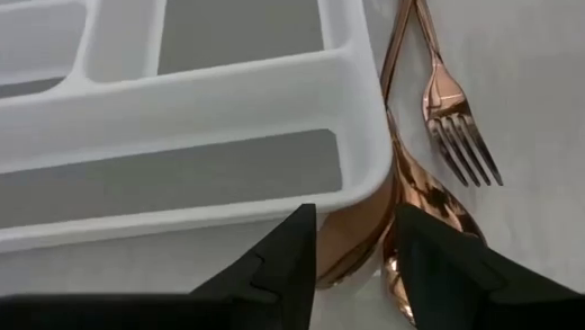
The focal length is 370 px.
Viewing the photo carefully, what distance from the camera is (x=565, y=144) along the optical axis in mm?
155

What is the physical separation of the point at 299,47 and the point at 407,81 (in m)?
0.062

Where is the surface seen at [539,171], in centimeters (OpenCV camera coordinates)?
(10.9, 0.3, 15.2)

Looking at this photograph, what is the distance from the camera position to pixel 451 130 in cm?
16.5

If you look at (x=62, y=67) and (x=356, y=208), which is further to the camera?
(x=62, y=67)

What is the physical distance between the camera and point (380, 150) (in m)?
0.119

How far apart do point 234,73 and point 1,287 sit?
0.466 ft

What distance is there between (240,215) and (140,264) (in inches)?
2.95

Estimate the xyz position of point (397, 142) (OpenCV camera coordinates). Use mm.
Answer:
(48, -10, 163)

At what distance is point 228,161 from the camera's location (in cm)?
17.8

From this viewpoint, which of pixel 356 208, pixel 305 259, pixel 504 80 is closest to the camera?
pixel 305 259

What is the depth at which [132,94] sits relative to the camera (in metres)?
0.154

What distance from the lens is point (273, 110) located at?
6.58 inches

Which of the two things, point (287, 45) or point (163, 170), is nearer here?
point (163, 170)

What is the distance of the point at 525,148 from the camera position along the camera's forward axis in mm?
157

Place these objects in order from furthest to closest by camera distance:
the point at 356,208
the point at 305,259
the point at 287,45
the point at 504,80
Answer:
the point at 287,45 → the point at 504,80 → the point at 356,208 → the point at 305,259

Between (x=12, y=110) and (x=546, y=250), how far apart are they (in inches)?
8.96

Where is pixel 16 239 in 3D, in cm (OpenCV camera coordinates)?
(-9.1, 2.4, 12.7)

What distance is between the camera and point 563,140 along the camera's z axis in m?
0.156

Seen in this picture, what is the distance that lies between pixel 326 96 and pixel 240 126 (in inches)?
1.77

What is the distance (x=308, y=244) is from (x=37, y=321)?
0.053 metres

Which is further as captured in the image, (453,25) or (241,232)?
(453,25)

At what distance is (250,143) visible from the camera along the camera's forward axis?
18.0cm
